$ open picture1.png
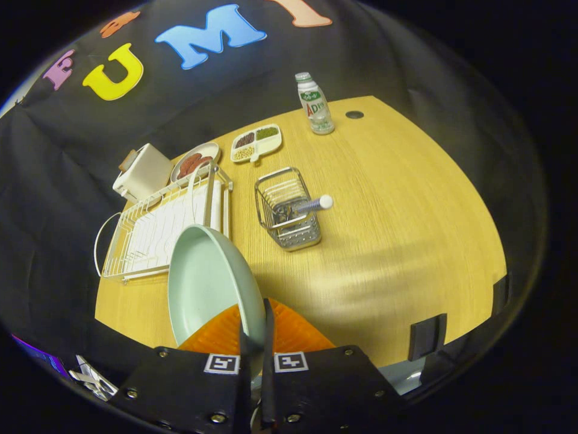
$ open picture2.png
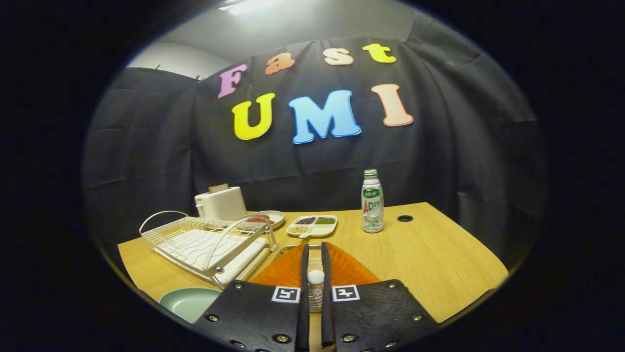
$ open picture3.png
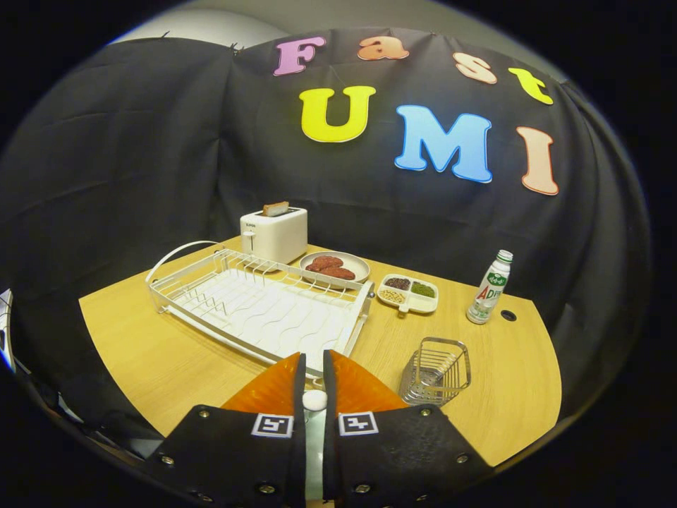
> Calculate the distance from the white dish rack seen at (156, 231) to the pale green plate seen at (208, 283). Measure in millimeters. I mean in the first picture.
361
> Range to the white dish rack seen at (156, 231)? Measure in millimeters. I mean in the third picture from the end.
438
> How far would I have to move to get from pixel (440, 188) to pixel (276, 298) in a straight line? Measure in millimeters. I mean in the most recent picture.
646
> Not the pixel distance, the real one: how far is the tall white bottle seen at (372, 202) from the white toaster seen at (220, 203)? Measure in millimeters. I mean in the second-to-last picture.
539
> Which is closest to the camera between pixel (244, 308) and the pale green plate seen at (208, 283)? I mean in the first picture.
pixel (244, 308)
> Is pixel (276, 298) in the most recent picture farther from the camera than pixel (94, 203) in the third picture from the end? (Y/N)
N
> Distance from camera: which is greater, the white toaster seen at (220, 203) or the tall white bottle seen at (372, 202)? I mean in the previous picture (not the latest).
white toaster
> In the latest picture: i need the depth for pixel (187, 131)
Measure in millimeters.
693
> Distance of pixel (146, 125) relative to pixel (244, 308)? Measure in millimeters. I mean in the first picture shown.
892
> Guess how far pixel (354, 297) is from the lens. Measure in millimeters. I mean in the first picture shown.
229
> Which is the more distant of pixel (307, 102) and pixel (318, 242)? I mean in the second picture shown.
pixel (307, 102)
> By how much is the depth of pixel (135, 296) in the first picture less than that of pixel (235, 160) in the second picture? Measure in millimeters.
495
